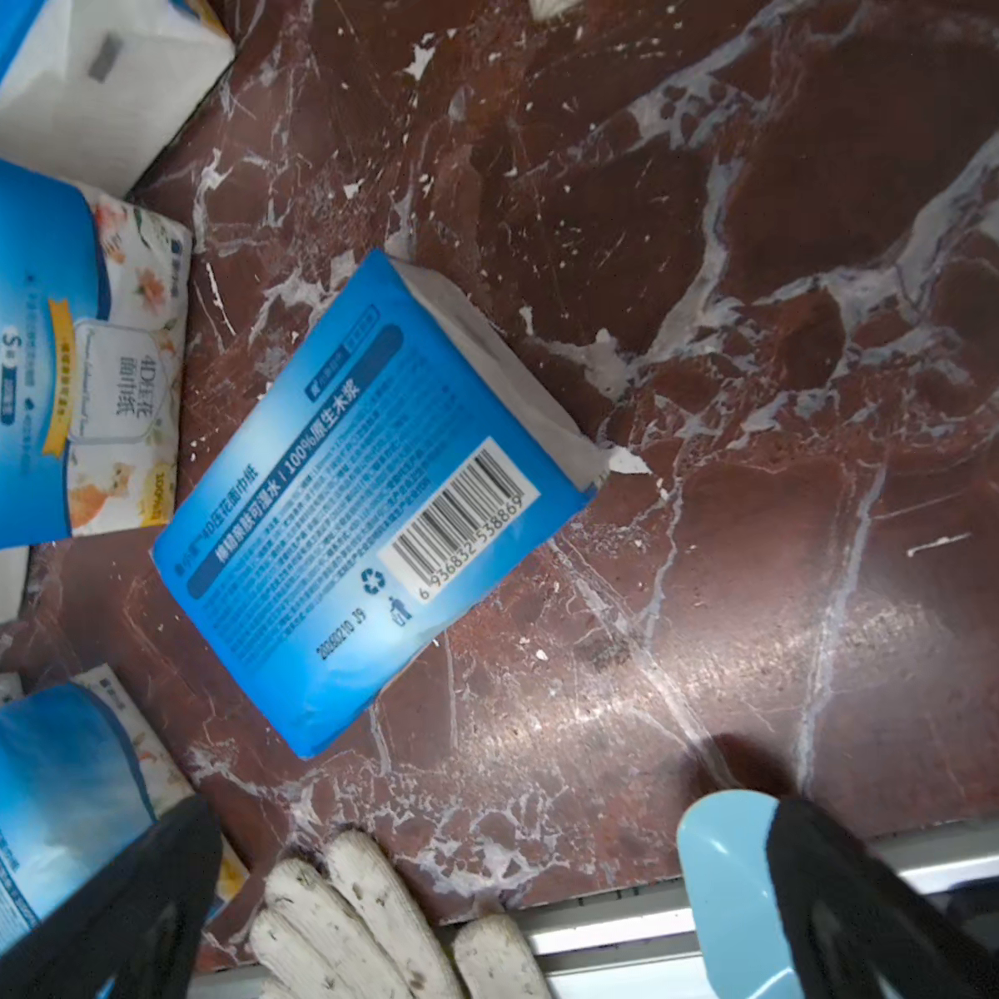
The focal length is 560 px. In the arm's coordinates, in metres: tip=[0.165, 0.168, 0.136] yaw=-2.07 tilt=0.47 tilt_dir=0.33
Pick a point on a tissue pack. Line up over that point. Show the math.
Tissue pack: pixel (405, 466)
Where the gripper would land: (615, 592)
Offset right in the picture: about -0.050 m
Offset up in the picture: about 0.050 m
Picture right, in the arm's axes = (cos(yaw), sin(yaw)) = (cos(-2.07), sin(-2.07)) = (-0.479, -0.878)
Picture up, in the arm's axes = (-sin(yaw), cos(yaw)) = (0.878, -0.479)
Move = offset right * picture right + offset up * picture up = -0.050 * (-0.479, -0.878) + 0.050 * (0.878, -0.479) = (0.068, 0.020) m
Target = tip + move = (0.165, 0.168) + (0.068, 0.020) = (0.233, 0.188) m
Length of the move = sqrt(0.068^2 + 0.020^2) = 0.071 m
Lined up to begin with (within 0.02 m)? 0.071 >= 0.02, so no
